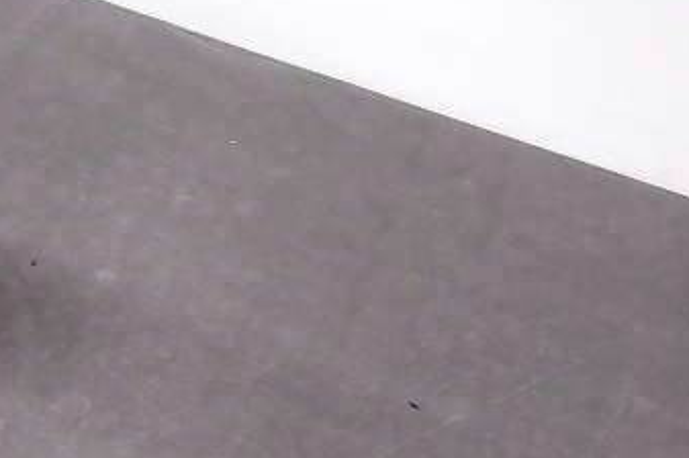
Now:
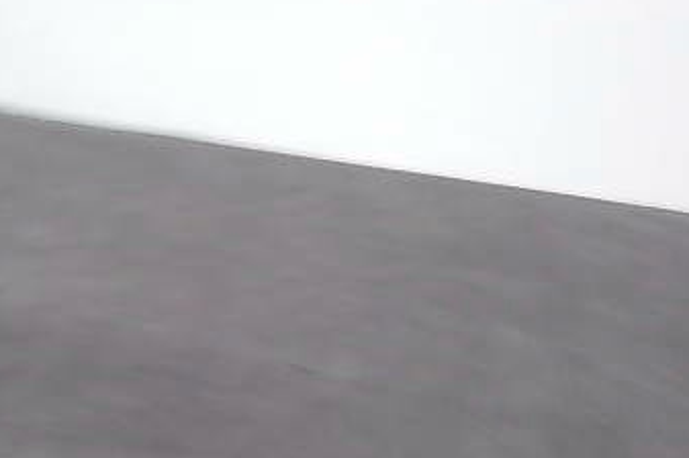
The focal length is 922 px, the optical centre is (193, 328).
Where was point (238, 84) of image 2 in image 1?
[417, 45]
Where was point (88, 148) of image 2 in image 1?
[252, 90]
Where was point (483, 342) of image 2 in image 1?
[600, 399]
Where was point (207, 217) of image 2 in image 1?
[356, 199]
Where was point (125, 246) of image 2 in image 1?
[272, 227]
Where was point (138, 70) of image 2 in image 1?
[317, 12]
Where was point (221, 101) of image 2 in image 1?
[396, 58]
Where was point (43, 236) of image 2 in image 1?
[196, 203]
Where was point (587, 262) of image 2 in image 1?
out of view
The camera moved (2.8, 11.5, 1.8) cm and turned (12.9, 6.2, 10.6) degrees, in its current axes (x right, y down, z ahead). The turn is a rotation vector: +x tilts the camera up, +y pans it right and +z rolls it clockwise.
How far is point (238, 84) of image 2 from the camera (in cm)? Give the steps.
Match in image 1: (417, 45)
Lens distortion: small
Without the rotation = (417, 45) rotated by (-12.9, -6.2, -10.6) degrees = (273, 238)
Disparity in y = 238 − 84 = 154 px
Pixels from centre = 238 − 328 = -90 px
Depth = (focal length × move down − pixels from centre × move ahead) ÷ disparity = (922 × 11.5 − (-90) × 1.8) ÷ 154 = (10603 − (-162)) ÷ 154 = 10765 ÷ 154 = 69.9 cm
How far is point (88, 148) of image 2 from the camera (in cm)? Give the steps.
Match in image 1: (252, 90)
Lens distortion: small
Without the rotation = (252, 90) rotated by (-12.9, -6.2, -10.6) degrees = (127, 304)
Disparity in y = 304 − 148 = 156 px
Pixels from centre = 304 − 328 = -24 px
Depth = (focal length × move down − pixels from centre × move ahead) ÷ disparity = (922 × 11.5 − (-24) × 1.8) ÷ 156 = (10603 − (-43.2)) ÷ 156 = 10646.2 ÷ 156 = 68.2 cm
